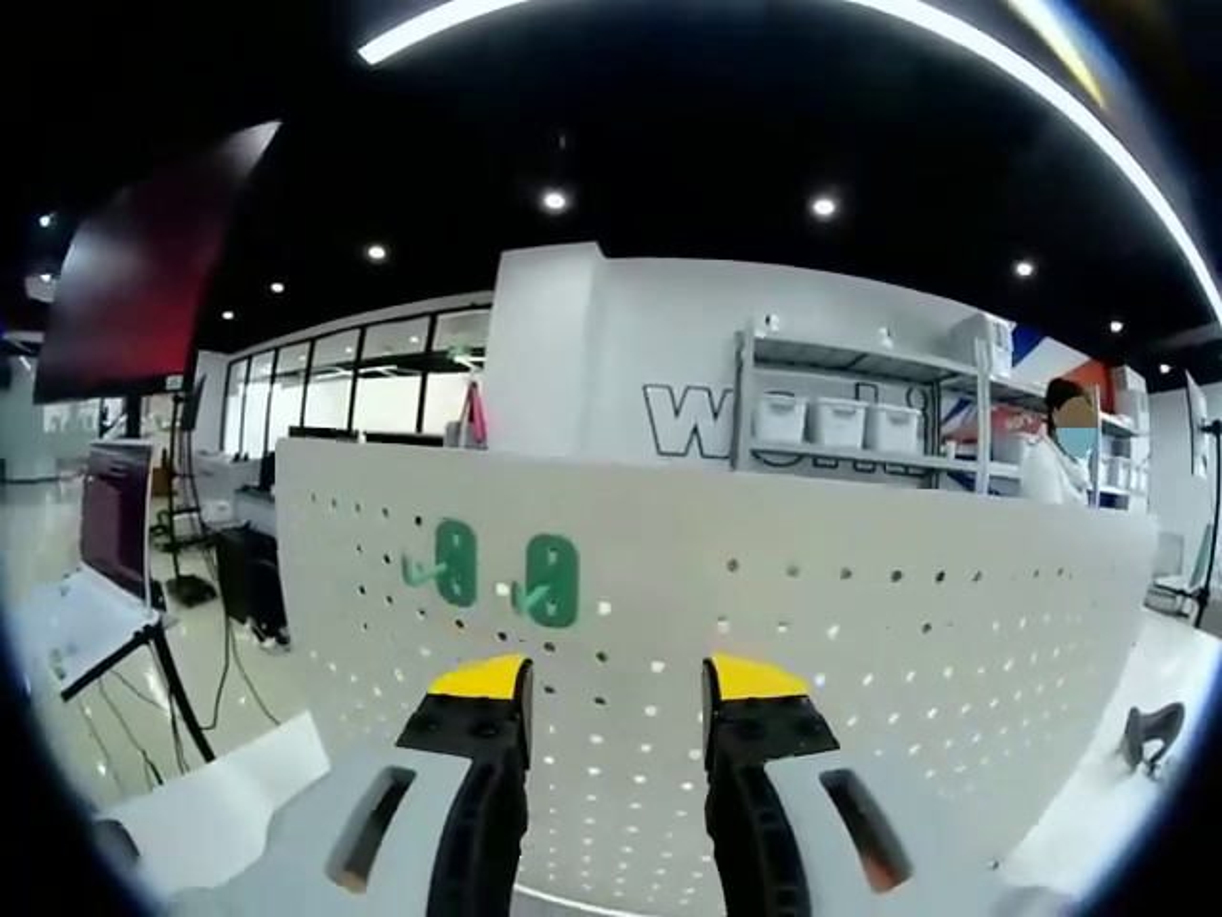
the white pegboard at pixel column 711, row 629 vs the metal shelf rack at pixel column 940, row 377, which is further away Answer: the metal shelf rack
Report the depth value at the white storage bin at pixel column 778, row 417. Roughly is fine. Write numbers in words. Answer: one hundred eighty-nine centimetres
